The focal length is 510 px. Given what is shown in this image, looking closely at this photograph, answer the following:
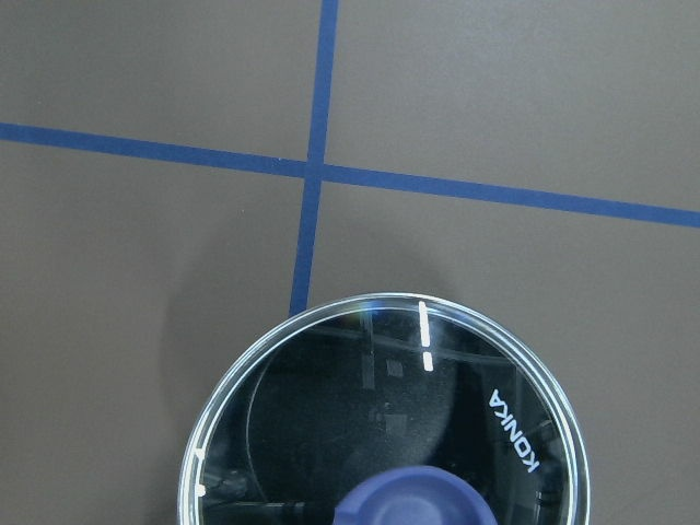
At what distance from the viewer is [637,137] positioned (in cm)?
31.5

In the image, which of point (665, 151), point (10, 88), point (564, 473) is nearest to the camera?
point (564, 473)

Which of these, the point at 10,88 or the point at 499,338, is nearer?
the point at 499,338

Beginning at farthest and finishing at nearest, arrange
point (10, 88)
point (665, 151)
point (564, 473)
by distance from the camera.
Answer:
point (665, 151) > point (10, 88) > point (564, 473)

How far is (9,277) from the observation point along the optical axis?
29.6cm

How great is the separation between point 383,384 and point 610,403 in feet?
0.538

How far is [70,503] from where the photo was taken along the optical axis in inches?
11.81

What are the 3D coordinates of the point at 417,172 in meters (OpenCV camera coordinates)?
(0.041, -0.056, 0.308)

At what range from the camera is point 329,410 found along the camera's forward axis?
0.806 ft

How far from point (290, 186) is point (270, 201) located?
15 mm

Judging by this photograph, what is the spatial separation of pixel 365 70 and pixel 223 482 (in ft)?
0.788

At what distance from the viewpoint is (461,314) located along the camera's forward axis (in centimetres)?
23.9

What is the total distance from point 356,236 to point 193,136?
4.47 inches

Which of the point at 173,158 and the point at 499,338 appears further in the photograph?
the point at 173,158

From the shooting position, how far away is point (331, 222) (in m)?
0.306

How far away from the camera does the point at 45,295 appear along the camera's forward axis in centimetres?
29.8

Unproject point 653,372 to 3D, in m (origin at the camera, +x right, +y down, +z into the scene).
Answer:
(0.190, 0.068, 0.317)

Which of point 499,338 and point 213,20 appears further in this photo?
point 213,20

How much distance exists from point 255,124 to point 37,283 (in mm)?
159

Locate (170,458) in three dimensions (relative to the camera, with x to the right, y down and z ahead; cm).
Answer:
(-10.8, 11.6, 30.4)

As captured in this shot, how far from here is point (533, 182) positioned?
1.023ft

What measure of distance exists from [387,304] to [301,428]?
7.3cm

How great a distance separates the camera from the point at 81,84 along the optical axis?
29.8 cm
